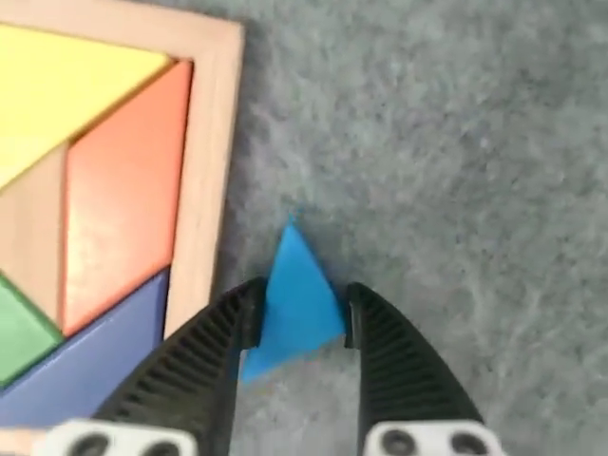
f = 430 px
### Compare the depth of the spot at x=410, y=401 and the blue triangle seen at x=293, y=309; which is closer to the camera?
spot at x=410, y=401

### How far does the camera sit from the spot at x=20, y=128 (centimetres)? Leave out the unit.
9.8

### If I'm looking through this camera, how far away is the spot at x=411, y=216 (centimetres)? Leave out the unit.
11.9

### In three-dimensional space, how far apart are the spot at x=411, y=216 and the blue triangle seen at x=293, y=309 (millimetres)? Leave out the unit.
42

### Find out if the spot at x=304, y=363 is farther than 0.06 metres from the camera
Yes.

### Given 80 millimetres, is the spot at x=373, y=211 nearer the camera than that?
No.

